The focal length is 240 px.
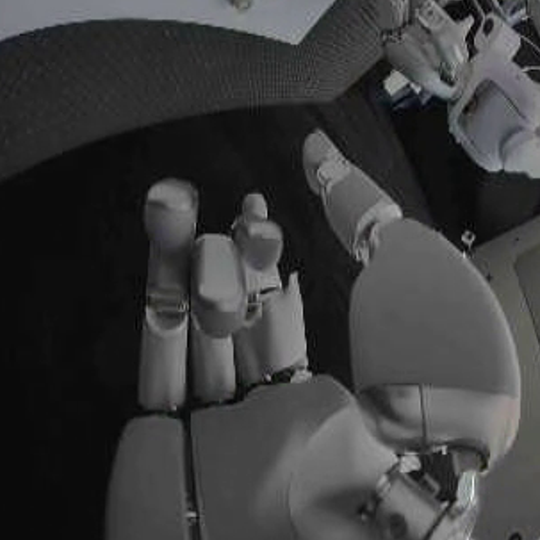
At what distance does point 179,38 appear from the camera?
0.591ft

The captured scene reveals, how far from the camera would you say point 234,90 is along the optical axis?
32.5 cm

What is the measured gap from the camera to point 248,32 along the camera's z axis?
8.93 inches

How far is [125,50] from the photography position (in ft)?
0.504

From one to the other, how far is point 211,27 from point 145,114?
11.5 cm

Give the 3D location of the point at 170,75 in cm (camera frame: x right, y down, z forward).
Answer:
(-11.6, -16.4, 21.8)

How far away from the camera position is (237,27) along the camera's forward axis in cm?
20.6

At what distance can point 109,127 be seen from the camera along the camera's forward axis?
0.718 feet

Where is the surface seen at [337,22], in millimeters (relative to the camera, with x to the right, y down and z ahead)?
(96, -316, 287)

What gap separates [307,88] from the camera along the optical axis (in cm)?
47.8

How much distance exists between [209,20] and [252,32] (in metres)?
0.070

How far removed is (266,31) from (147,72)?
0.148 m

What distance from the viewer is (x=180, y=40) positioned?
0.601 feet

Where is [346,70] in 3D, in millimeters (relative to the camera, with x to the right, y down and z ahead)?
(181, -401, 492)

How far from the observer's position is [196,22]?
0.565ft
